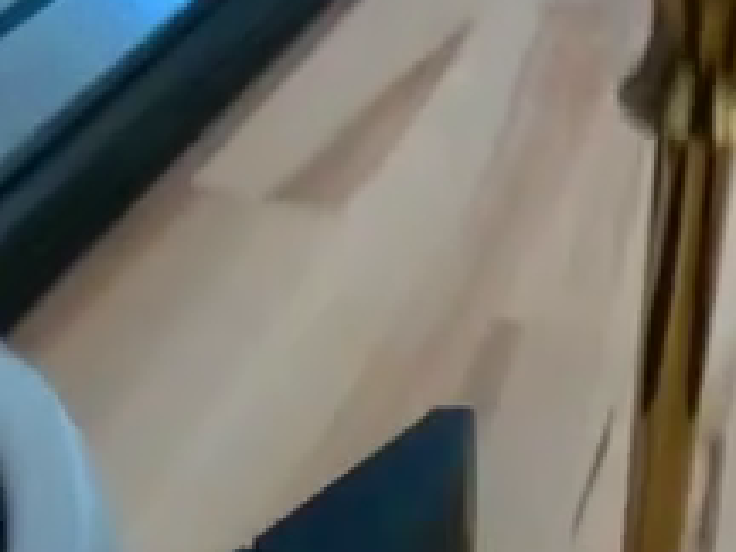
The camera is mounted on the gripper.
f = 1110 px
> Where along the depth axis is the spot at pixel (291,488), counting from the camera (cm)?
Roughly 20.9 centimeters.
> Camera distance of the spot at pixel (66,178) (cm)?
Roughly 27.2 centimeters.
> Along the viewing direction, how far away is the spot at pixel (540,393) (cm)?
Roughly 22.0 centimeters.
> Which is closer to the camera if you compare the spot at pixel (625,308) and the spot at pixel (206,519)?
The spot at pixel (206,519).
